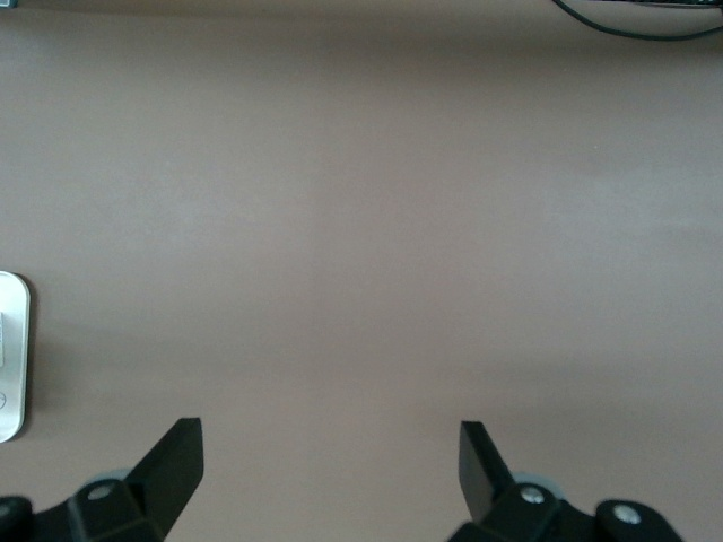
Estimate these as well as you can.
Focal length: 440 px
Q1. From where this photo was taken, how far away is pixel (546, 103)? (in cm)
A1. It's roughly 55.5 cm from the lens.

Q2. Is pixel (547, 51) at less than 30 cm from the camera?
A2. No.

Q3. What's the depth to pixel (196, 325)? (in cm)
A3. Its depth is about 56.2 cm.

